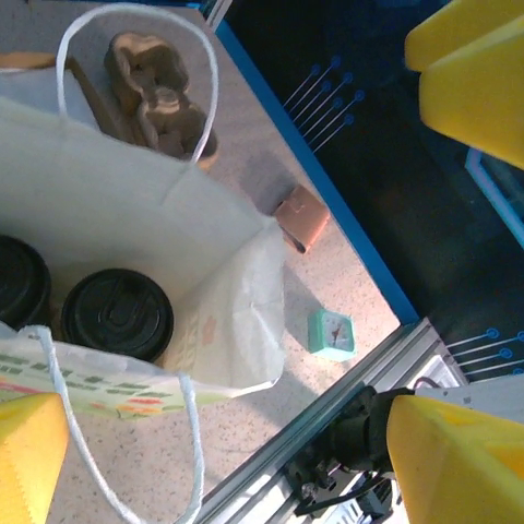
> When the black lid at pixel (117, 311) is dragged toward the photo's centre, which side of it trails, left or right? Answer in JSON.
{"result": "left"}
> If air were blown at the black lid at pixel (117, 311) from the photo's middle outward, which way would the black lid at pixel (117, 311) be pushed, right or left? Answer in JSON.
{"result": "left"}
